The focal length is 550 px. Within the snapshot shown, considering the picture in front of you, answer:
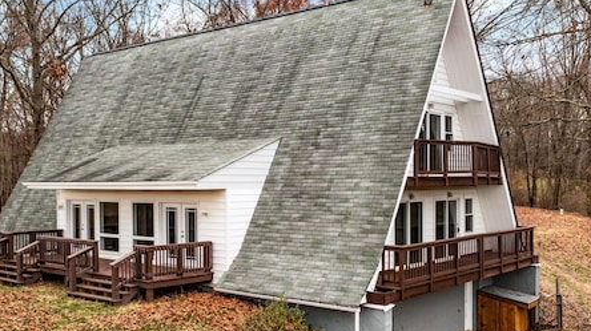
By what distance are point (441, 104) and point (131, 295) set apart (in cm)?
1050

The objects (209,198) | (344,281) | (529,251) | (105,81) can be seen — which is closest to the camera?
(344,281)

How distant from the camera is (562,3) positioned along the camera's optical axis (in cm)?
1549

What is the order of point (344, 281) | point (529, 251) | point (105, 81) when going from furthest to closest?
point (105, 81), point (529, 251), point (344, 281)

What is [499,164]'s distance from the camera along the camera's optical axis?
17.1 m

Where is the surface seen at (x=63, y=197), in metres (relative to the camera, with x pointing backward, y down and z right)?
(-17.61, 1.04, -7.56)

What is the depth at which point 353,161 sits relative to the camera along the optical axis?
47.2 ft

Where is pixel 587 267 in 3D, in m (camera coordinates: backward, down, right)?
(-25.45, 4.70, 13.34)

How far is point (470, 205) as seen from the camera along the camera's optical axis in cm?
1796

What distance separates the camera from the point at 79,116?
2218 centimetres

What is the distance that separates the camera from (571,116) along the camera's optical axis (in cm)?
3455

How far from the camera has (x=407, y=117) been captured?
46.5 feet

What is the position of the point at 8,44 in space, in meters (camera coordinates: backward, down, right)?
(-30.01, -6.65, -15.76)

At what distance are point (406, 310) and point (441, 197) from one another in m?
3.77

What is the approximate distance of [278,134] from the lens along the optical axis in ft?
53.1

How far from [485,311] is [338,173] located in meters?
7.50

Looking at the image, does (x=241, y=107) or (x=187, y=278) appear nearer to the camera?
(x=187, y=278)

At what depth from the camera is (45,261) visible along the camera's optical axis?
1607 cm

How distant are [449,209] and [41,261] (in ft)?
40.8

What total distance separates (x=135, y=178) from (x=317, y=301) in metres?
6.16

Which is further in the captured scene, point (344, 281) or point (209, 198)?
point (209, 198)

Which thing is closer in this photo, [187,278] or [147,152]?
[187,278]

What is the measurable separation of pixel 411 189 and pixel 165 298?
7228mm
